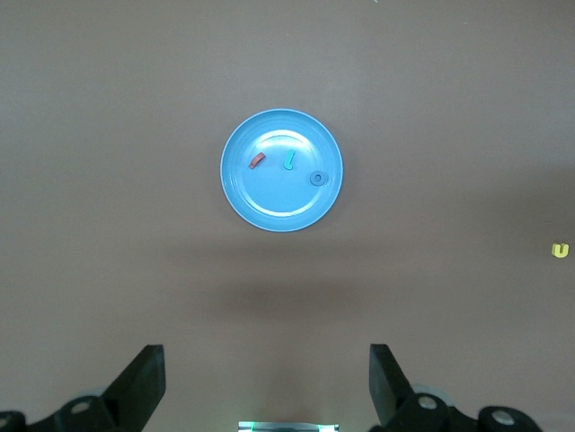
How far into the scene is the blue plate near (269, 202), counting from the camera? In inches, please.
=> 23.2 inches or so.
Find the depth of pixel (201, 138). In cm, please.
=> It's roughly 57.7 centimeters from the lens.
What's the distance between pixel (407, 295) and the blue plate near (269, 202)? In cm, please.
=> approx 29.7 centimeters
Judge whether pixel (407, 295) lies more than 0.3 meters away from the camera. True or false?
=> true
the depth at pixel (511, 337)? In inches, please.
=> It's roughly 25.1 inches from the lens.
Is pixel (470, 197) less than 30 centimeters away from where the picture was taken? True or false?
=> false
